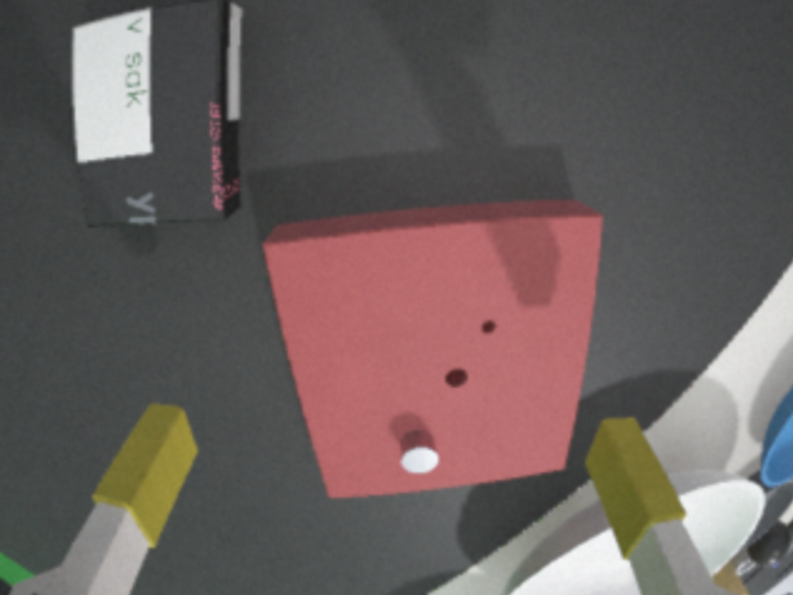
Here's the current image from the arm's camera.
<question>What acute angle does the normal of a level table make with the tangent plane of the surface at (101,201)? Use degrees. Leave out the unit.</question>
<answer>90</answer>
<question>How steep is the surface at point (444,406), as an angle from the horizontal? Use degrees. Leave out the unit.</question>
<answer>0</answer>
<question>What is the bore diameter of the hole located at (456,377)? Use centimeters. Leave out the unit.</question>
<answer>0.7</answer>
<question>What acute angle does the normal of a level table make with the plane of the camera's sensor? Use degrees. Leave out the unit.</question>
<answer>65</answer>
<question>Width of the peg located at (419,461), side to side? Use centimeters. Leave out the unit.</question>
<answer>1.1</answer>
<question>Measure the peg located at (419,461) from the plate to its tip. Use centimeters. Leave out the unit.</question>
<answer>0.8</answer>
